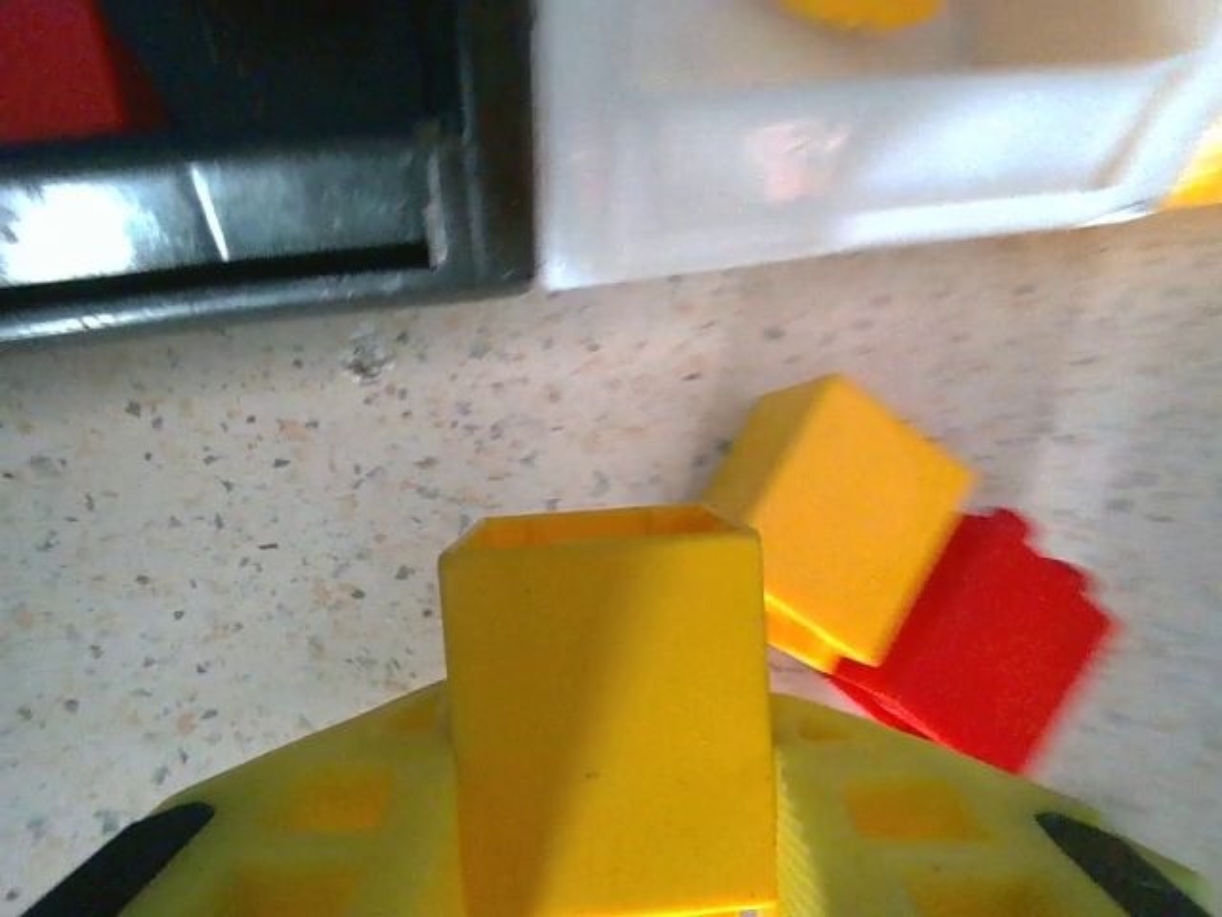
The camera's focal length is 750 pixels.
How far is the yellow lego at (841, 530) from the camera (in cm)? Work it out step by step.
Actual size ~ 4.1 cm
Edges: (724, 463), (924, 577)
Size in pixels = sqrt((924 - 724)**2 + (577 - 463)**2) = 230 px
Distance from the camera = focal length * actual size / size in pixels = 750 * 4.1 / 230 = 13.4 cm
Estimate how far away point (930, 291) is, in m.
0.164
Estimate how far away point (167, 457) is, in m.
0.130
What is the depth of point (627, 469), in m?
0.148
